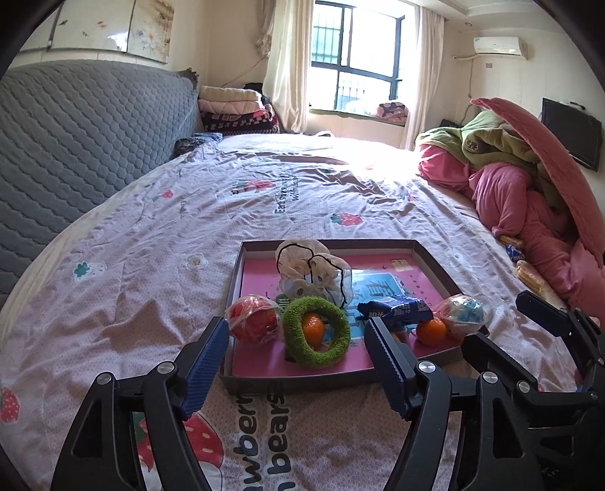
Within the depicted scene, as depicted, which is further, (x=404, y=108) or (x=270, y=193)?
(x=404, y=108)

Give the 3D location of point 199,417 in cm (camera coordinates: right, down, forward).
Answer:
(-8.7, 13.8, 15.6)

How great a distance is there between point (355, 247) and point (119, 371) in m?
0.38

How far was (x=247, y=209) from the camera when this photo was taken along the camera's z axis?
0.49 metres

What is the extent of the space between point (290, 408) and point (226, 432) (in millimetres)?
63

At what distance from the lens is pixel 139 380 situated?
6.6 centimetres

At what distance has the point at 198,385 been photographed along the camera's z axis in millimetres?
74

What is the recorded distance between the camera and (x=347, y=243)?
37.3 cm

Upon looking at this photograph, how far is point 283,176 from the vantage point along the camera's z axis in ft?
2.19

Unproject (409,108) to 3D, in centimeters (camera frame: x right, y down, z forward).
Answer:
(142.9, -195.1, 230.2)

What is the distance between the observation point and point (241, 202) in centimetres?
51.2

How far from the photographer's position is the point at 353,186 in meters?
0.65

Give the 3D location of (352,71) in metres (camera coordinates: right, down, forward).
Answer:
(0.793, -2.763, 2.537)

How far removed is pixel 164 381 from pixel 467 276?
44.6 cm

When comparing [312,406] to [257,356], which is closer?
[312,406]

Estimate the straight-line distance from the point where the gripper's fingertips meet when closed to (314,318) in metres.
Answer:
0.10

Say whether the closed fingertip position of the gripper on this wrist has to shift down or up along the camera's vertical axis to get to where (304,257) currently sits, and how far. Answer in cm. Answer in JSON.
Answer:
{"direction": "up", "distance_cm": 3.7}

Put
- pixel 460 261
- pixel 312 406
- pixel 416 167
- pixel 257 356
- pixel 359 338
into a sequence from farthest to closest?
pixel 416 167 → pixel 460 261 → pixel 359 338 → pixel 257 356 → pixel 312 406

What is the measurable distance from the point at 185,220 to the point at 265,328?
0.34 m

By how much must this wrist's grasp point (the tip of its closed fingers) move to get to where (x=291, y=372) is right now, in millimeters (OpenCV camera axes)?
(-7, 77, 80)

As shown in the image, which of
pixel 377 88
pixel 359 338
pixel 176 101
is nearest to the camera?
pixel 359 338

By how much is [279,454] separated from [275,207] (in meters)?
0.46

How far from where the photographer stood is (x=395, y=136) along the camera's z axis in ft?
8.40

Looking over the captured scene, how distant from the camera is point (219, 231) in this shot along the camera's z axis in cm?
40.8

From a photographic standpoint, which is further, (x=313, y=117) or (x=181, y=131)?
(x=313, y=117)

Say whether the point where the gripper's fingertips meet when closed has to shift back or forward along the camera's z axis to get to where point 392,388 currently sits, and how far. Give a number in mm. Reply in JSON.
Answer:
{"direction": "back", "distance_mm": 56}

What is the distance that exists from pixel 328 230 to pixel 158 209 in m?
0.40
